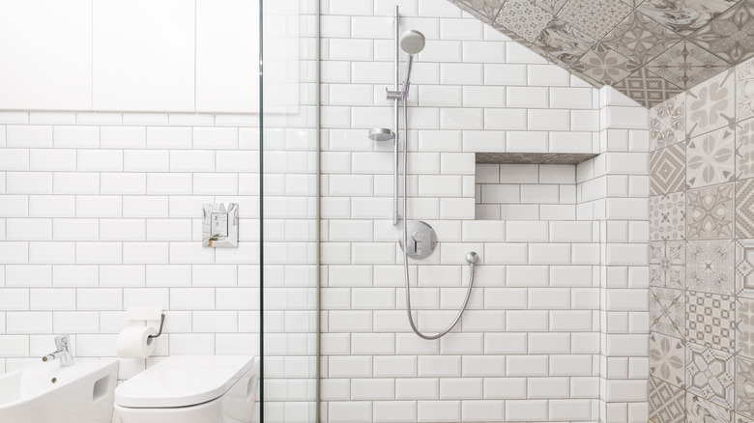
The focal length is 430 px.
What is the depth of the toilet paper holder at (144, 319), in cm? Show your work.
Endpoints: (126, 316), (165, 316)
Physical size ≈ 16.7 cm
Size in the image = 165 − 126 = 39 px
Distance from the camera = focal length × physical size / size in the image = 430 × 16.7 / 39 = 184.1 cm
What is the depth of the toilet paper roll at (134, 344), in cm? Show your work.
Endpoints: (115, 343), (155, 343)
Physical size ≈ 16.1 cm
Size in the image = 155 − 115 = 40 px
Distance from the camera = focal length × physical size / size in the image = 430 × 16.1 / 40 = 173.1 cm
